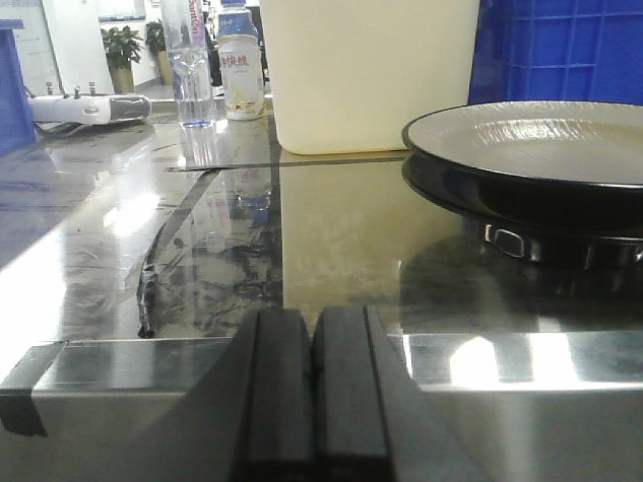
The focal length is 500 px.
distance from camera to the milk bottle @ (x=241, y=68) (m): 0.761
farther one between the spot at (x=371, y=164) and the disk @ (x=534, y=139): spot at (x=371, y=164)
the disk @ (x=534, y=139)–the spot at (x=605, y=230) distance (m): 0.162
dist the spot at (x=614, y=57) to the milk bottle @ (x=241, y=68) (m): 0.497
distance from camera to the spot at (x=605, y=230) (m): 0.256
